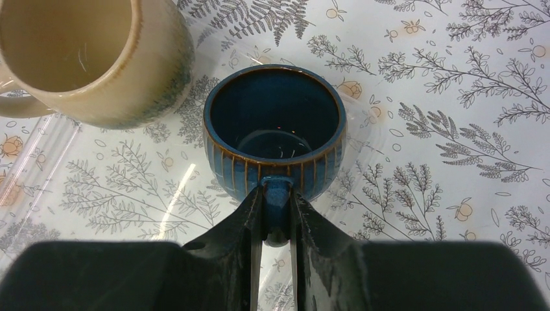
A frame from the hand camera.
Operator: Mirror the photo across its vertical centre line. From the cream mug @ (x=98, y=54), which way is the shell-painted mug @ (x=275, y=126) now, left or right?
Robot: left
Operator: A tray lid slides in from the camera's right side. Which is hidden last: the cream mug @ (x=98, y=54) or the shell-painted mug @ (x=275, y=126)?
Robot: the cream mug
